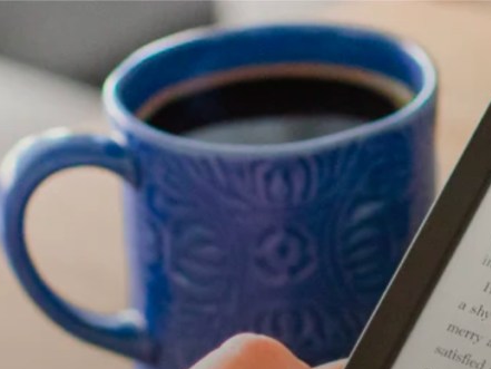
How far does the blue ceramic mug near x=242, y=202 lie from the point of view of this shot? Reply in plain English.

Relative to the camera, the blue ceramic mug near x=242, y=202 sits at a depth of 551 mm.

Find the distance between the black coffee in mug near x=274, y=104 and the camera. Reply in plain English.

In camera coordinates, the black coffee in mug near x=274, y=104 has a depth of 596 mm.

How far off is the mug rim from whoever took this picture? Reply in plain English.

Looking through the camera, the mug rim is about 547 mm away.

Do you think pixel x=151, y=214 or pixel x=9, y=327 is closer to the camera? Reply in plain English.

Between pixel x=151, y=214 and pixel x=9, y=327, the one that comes first in depth is pixel x=151, y=214.

